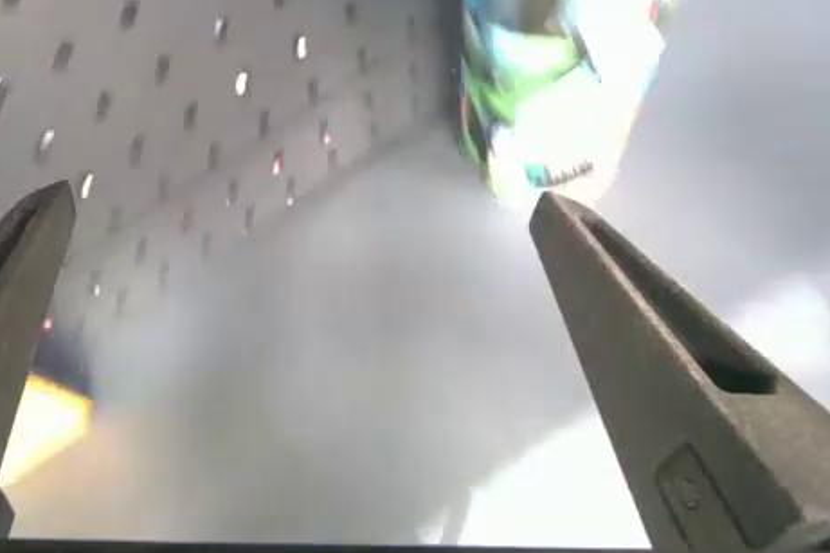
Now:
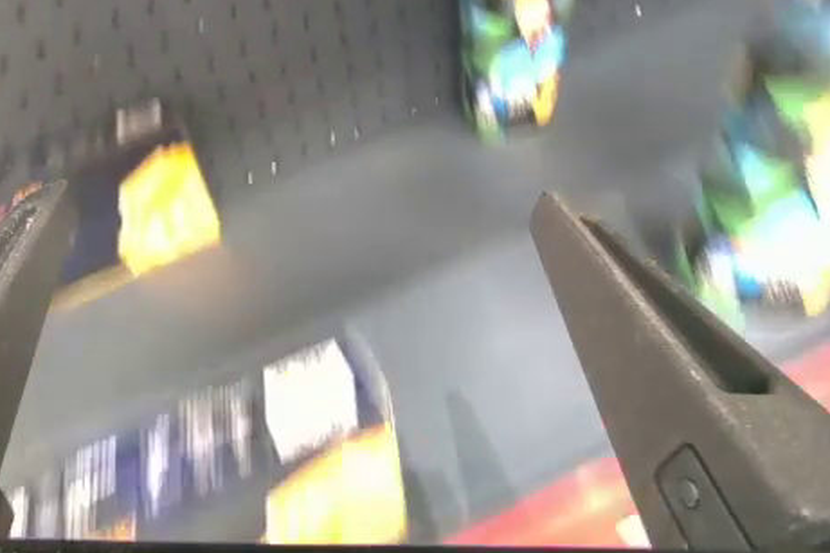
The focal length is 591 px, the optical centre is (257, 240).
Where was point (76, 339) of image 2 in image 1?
out of view
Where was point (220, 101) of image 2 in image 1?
hidden
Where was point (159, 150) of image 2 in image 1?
out of view
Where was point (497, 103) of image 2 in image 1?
[530, 160]
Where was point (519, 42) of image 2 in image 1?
[582, 66]
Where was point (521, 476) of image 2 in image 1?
out of view
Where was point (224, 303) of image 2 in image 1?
out of view
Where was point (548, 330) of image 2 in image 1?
out of view
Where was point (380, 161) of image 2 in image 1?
[333, 246]
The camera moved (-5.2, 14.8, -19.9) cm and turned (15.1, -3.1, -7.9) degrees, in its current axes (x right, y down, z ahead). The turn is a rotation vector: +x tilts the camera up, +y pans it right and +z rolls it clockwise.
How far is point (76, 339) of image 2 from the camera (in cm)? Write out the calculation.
Same point in image 1: out of view, so can't triangulate
Estimated depth: about 40.9 cm
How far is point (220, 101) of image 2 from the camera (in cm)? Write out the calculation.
Same point in image 1: hidden, so can't triangulate
Estimated depth: about 43.4 cm
